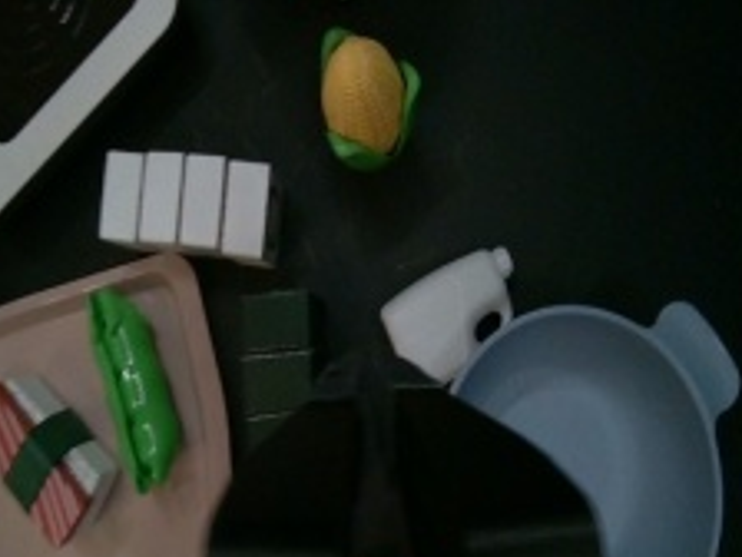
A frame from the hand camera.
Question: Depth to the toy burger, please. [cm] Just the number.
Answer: 22.4

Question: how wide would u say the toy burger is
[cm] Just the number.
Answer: 4.3

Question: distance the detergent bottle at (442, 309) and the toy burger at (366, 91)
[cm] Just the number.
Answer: 8.9

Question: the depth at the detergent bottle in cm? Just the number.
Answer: 26.0

